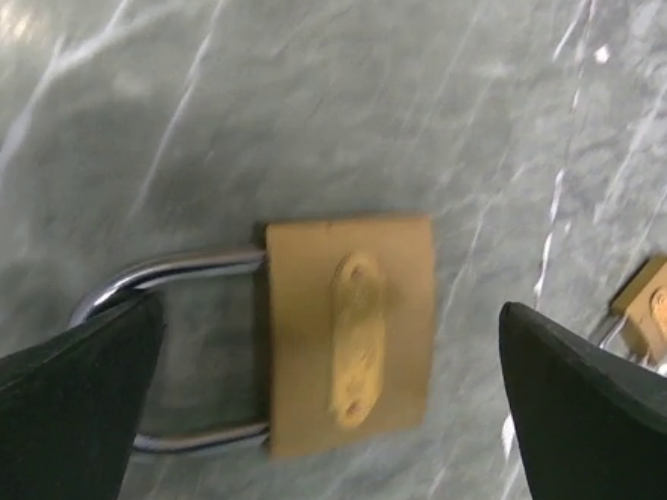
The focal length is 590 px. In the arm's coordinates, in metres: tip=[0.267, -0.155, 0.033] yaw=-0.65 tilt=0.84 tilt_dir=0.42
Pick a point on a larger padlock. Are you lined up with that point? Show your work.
Larger padlock: at (350, 280)
Going straight down, the gripper lands at: (315, 306)
Offset right in the picture ~ 0.010 m
Offset up in the picture ~ 0.006 m
Picture right, in the arm's axes = (cos(yaw), sin(yaw)) = (cos(-0.65), sin(-0.65)) = (0.796, -0.605)
Picture up, in the arm's axes = (-sin(yaw), cos(yaw)) = (0.605, 0.796)
Move = offset right * picture right + offset up * picture up = 0.010 * (0.796, -0.605) + 0.006 * (0.605, 0.796) = (0.012, -0.001) m
New position = tip + move = (0.267, -0.155) + (0.012, -0.001) = (0.279, -0.156) m
Distance to move = sqrt(0.012**2 + (-0.001)**2) = 0.012 m
Lined up (within 0.02 m)? 0.012 < 0.02, so yes
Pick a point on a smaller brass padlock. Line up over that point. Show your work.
Smaller brass padlock: at (657, 305)
Going straight down, the gripper lands at: (315, 306)
Offset right in the picture ~ 0.147 m
Offset up in the picture ~ -0.019 m
Picture right, in the arm's axes = (cos(yaw), sin(yaw)) = (cos(-0.65), sin(-0.65)) = (0.796, -0.605)
Picture up, in the arm's axes = (-sin(yaw), cos(yaw)) = (0.605, 0.796)
Move = offset right * picture right + offset up * picture up = 0.147 * (0.796, -0.605) + (-0.019) * (0.605, 0.796) = (0.106, -0.104) m
New position = tip + move = (0.267, -0.155) + (0.106, -0.104) = (0.373, -0.259) m
Distance to move = sqrt(0.106**2 + (-0.104)**2) = 0.148 m
Lined up before the move (within 0.02 m)? 0.148 >= 0.02, so no
